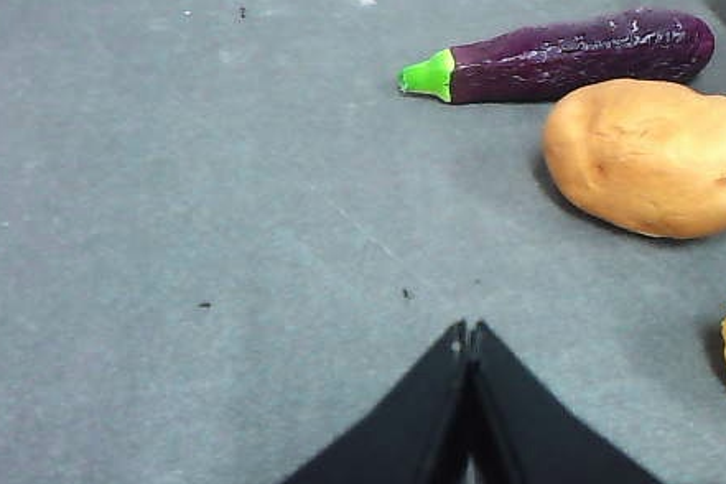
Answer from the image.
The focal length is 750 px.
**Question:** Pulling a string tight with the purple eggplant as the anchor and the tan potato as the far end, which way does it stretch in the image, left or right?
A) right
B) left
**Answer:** A)

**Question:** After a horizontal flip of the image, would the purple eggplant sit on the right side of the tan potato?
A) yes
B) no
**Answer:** A)

